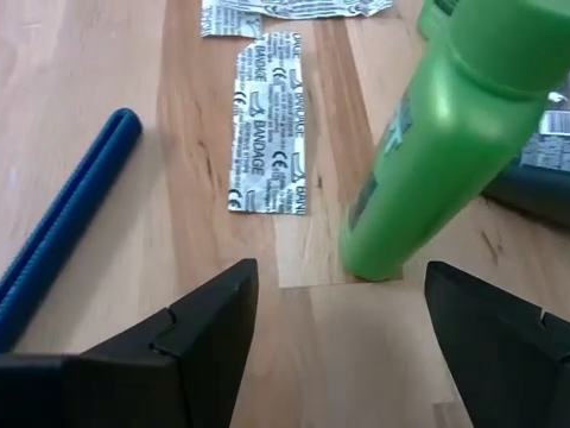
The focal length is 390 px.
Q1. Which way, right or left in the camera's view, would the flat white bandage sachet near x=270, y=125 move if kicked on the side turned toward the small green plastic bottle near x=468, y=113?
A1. left

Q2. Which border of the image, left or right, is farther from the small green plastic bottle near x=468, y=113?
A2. left

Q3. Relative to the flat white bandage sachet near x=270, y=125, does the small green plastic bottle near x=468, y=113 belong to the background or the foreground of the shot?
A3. the foreground

